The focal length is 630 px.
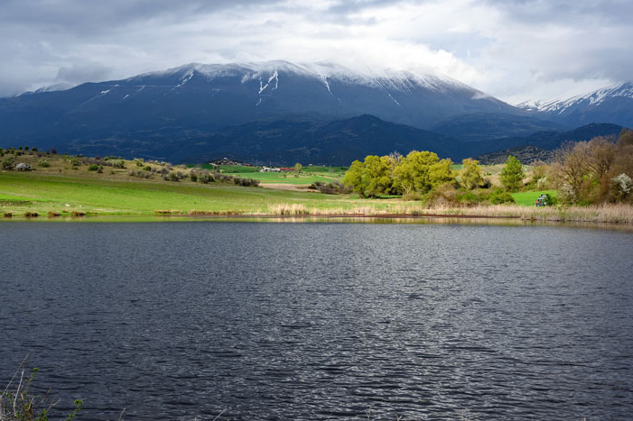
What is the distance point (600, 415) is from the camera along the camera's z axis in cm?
1617

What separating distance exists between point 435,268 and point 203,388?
30652 millimetres

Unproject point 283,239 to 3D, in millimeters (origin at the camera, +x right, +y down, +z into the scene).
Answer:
(-3632, 3175, 68429)

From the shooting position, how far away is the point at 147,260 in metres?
47.8

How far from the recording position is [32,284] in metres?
35.5

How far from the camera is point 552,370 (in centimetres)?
2012

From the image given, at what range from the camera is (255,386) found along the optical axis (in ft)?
58.5

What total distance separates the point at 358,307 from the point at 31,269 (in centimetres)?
2373

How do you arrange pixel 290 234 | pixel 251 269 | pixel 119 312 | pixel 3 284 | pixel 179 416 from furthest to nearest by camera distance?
pixel 290 234 > pixel 251 269 > pixel 3 284 > pixel 119 312 > pixel 179 416

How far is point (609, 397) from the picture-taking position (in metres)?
17.6

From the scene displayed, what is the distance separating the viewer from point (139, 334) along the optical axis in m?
24.0

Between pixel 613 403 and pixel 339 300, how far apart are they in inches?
659

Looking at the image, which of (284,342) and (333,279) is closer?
(284,342)

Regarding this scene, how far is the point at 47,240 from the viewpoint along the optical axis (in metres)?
62.5

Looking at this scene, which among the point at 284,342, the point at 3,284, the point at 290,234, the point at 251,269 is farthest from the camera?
the point at 290,234

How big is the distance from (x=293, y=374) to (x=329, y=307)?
1121 cm

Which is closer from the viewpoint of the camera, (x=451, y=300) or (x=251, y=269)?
(x=451, y=300)

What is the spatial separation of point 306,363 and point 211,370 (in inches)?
121

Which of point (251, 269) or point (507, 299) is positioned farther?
point (251, 269)

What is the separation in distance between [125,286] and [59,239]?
31.9 m

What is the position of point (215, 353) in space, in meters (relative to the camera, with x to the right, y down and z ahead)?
(-3.45, 4.90, 21.40)

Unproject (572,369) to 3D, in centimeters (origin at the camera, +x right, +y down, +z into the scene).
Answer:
(813, 508, 2027)

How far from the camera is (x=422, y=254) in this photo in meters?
55.3
